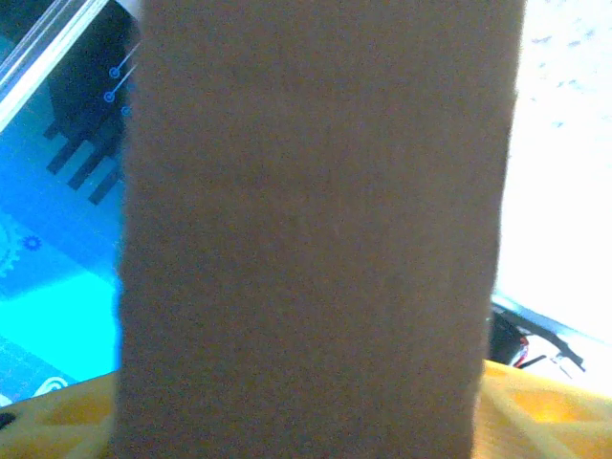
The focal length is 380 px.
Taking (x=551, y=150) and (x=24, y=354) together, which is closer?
(x=551, y=150)

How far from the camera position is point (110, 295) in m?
0.710

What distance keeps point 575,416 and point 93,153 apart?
0.767 meters

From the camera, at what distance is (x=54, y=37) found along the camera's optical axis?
610mm

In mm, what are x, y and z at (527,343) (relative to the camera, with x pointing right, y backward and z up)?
(273, -460, -137)

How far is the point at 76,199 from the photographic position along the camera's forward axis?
2.223 ft

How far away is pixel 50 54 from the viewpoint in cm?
61.8

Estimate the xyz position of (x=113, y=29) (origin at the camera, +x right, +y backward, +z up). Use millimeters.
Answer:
(-340, -650, 358)

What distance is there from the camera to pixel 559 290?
268 millimetres

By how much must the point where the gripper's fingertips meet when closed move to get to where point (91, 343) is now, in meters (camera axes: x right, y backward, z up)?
(-0.418, -0.623, -0.179)

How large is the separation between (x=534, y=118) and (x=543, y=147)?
0.017 meters

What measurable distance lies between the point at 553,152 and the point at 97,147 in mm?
720

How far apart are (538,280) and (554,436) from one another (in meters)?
0.267

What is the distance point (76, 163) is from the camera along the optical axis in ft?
2.195

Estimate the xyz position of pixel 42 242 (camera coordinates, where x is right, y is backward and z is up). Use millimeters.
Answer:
(-484, -678, -17)

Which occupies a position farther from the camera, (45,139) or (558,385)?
(45,139)

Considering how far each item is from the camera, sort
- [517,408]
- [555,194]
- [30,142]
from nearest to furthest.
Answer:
1. [517,408]
2. [555,194]
3. [30,142]

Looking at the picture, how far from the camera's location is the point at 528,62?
0.386 feet

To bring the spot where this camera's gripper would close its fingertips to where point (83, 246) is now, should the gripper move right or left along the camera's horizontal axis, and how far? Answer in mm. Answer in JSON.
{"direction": "left", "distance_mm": 417}

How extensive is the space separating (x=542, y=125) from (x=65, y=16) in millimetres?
743

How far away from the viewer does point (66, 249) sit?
68.6 cm

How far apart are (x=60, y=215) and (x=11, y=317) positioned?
0.699ft

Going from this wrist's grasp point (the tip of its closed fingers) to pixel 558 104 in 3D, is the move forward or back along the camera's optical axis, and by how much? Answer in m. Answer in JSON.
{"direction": "forward", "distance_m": 0.030}

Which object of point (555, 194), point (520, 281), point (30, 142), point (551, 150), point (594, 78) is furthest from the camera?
point (30, 142)

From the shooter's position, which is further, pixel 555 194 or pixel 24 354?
pixel 24 354

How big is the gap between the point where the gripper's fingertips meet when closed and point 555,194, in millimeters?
146

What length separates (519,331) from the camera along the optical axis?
0.453 m
